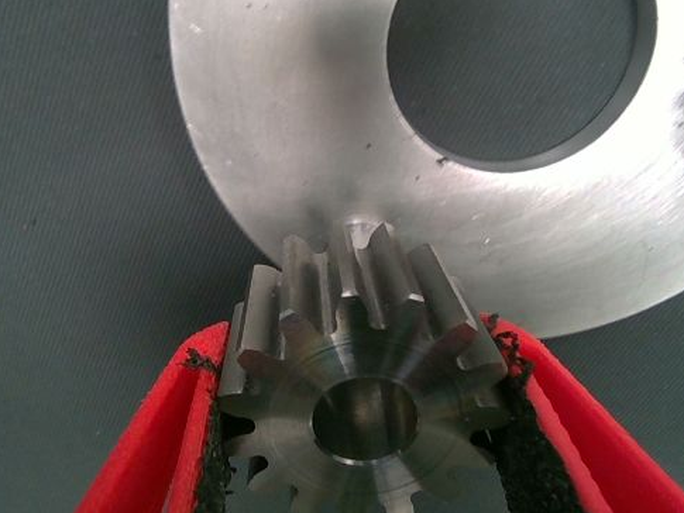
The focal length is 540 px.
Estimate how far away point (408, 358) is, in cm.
7.5
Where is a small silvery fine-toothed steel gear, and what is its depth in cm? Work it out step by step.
Pixel: (363, 369)
Opposite edges: (221, 377), (506, 370)
Size in pixels = sqrt((506 - 221)^2 + (377 - 370)^2) = 285 px
Physical size: about 4.0 cm
Depth = focal length * physical size / size in pixels = 540 * 4.0 / 285 = 7.6 cm
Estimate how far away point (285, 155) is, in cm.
11.5
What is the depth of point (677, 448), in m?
0.15
